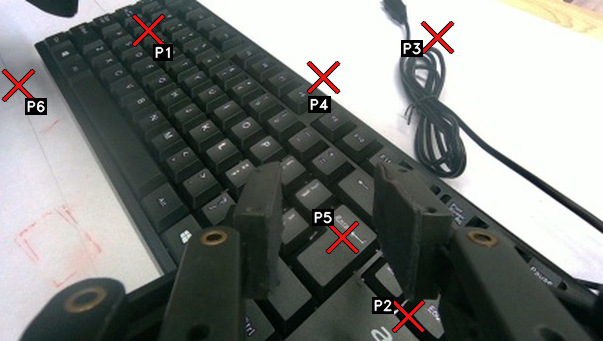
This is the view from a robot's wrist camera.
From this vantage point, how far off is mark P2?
About 11.8 centimetres.
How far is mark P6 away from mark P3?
About 33.4 centimetres.
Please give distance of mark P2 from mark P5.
About 3.9 centimetres.
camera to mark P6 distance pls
About 23.3 centimetres.
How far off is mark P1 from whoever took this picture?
About 23.5 centimetres.
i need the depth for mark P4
About 23.1 centimetres.
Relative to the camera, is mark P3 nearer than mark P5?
No.
